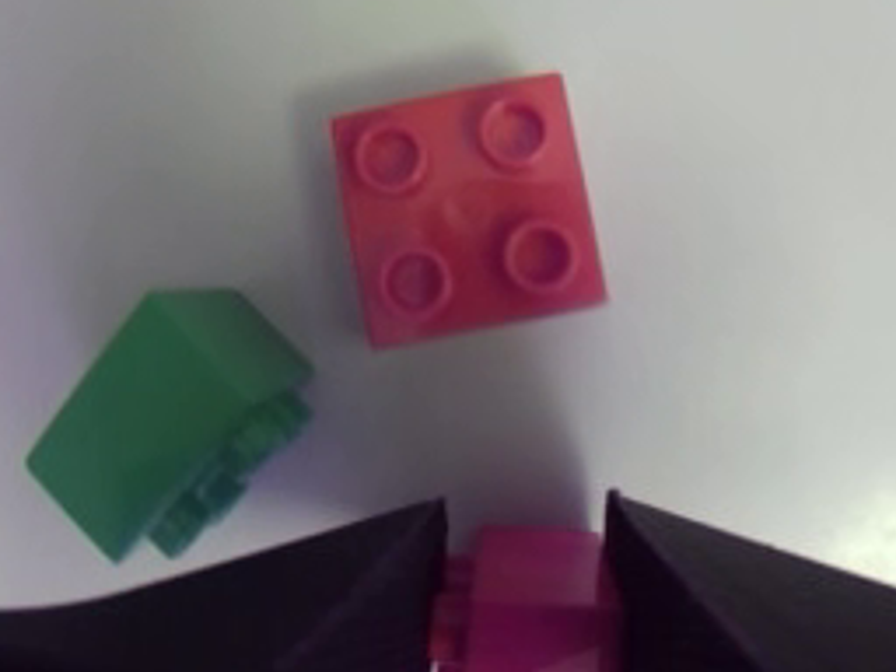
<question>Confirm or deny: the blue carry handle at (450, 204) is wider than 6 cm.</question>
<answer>I don't see any blue carry handle in this image.</answer>
